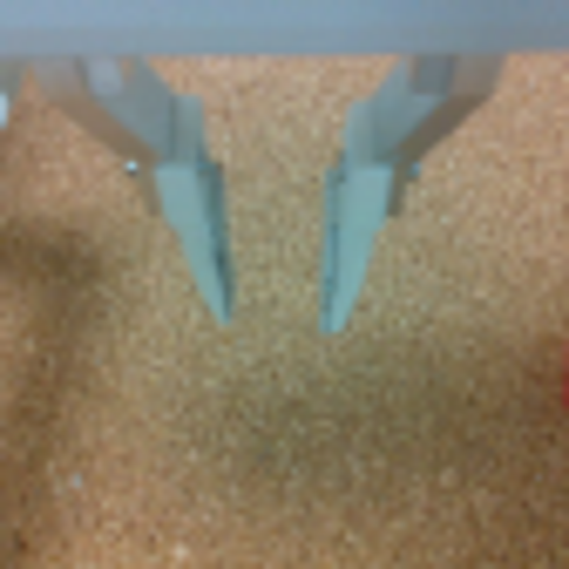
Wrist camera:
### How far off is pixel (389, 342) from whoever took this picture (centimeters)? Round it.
Its depth is about 30 cm.

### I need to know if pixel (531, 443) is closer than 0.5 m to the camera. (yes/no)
Yes.

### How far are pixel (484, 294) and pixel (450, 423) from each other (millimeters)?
The distance is about 61 mm.

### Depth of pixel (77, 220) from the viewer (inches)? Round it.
It's 14 in away.

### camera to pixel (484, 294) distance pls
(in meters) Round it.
About 0.31 m from the camera.

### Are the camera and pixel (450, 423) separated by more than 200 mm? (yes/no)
Yes.

